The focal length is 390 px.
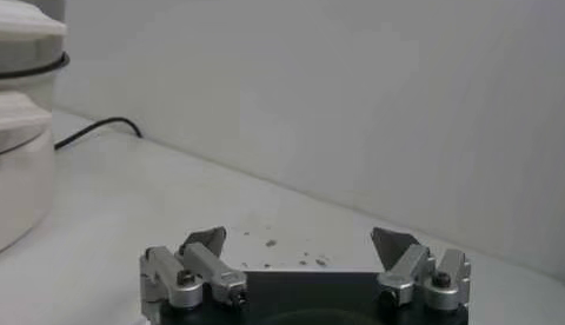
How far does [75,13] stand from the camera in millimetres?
600

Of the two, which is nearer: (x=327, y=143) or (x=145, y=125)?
(x=327, y=143)

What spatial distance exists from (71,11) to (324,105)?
1.435 ft

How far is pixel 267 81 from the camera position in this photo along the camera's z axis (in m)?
0.53

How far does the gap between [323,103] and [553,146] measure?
0.28m

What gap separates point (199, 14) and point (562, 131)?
0.48m

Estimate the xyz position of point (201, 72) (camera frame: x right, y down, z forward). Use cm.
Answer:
(-11.8, -13.1, 55.6)

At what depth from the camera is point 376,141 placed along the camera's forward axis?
0.51 m

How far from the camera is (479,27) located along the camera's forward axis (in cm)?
43.1

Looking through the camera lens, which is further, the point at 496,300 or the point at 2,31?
the point at 496,300

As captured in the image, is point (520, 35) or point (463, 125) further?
point (463, 125)

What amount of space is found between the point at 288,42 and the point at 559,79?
318mm

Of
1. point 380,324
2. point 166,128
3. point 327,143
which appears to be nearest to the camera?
point 380,324

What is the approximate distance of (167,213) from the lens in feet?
1.41

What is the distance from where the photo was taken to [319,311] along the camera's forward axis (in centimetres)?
14.3

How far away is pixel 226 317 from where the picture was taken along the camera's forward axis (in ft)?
0.46

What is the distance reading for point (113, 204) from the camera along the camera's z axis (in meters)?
0.42

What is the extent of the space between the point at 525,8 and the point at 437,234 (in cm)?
29.0

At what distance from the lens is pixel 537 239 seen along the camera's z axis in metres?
0.48

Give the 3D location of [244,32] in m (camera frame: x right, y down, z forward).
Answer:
(-0.053, -0.179, 0.521)

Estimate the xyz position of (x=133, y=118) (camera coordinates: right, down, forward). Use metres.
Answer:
(-0.239, -0.071, 0.615)

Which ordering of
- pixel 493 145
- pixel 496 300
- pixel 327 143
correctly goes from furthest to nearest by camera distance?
pixel 327 143, pixel 493 145, pixel 496 300

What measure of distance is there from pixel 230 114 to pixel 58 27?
336 millimetres
